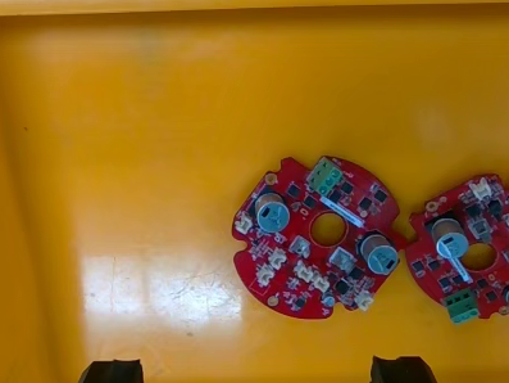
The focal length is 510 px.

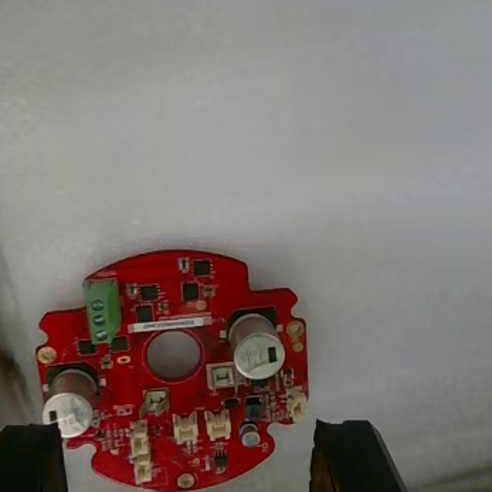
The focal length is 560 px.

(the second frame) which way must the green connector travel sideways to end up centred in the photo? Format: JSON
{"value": "right"}

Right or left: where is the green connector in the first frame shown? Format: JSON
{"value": "right"}

